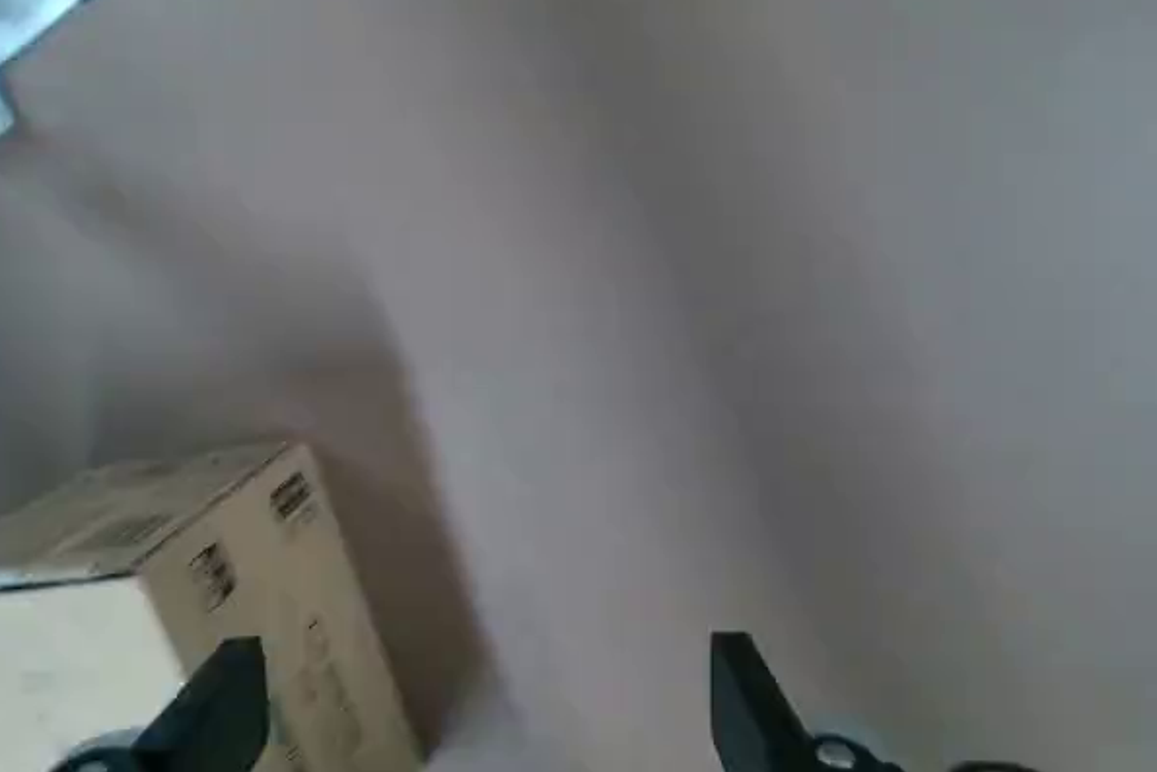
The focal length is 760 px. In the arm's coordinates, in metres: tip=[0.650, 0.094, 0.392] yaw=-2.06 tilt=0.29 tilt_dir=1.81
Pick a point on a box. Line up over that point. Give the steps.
Box: pixel (74, 613)
Going straight down, the gripper lands at: (651, 285)
Error right in the image ~ -0.327 m
Error up in the image ~ -0.177 m
Image right, in the arm's axes = (cos(yaw), sin(yaw)) = (cos(-2.06), sin(-2.06)) = (-0.470, -0.883)
Image up, in the arm's axes = (-sin(yaw), cos(yaw)) = (0.883, -0.470)
Move = error right * image right + error up * image up = -0.327 * (-0.470, -0.883) + (-0.177) * (0.883, -0.470) = (-0.003, 0.372) m
New position = tip + move = (0.650, 0.094) + (-0.003, 0.372) = (0.647, 0.466) m
Distance to move = sqrt((-0.003)**2 + 0.372**2) = 0.372 m
Already lined up (within 0.02 m)? 0.372 >= 0.02, so no
